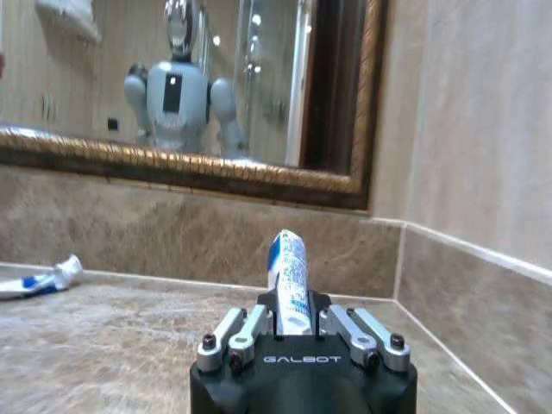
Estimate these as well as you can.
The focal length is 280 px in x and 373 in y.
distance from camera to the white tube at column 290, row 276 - 22.0 cm.
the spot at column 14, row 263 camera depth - 49.4 cm.
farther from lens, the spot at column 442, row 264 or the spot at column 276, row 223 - The spot at column 276, row 223.
